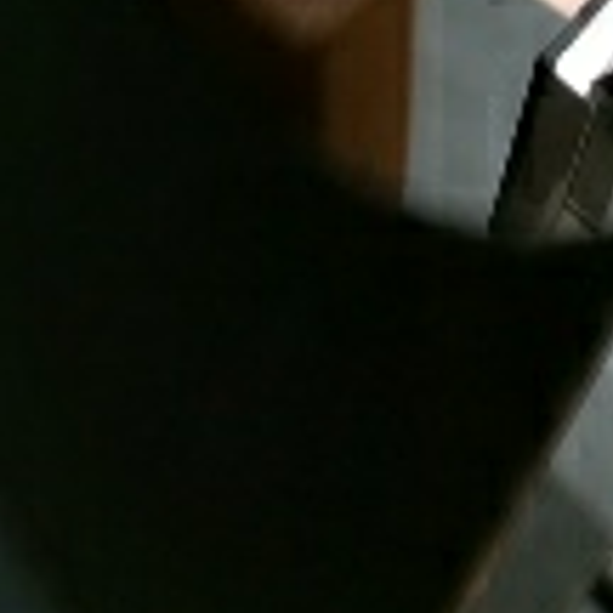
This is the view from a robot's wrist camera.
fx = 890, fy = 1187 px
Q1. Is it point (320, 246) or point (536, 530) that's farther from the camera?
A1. Point (536, 530)

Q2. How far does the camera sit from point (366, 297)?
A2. 10.7 centimetres

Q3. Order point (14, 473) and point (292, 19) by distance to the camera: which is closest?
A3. Point (292, 19)

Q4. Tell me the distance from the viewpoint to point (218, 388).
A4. 11.6 centimetres

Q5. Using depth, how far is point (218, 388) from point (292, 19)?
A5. 3.7 centimetres

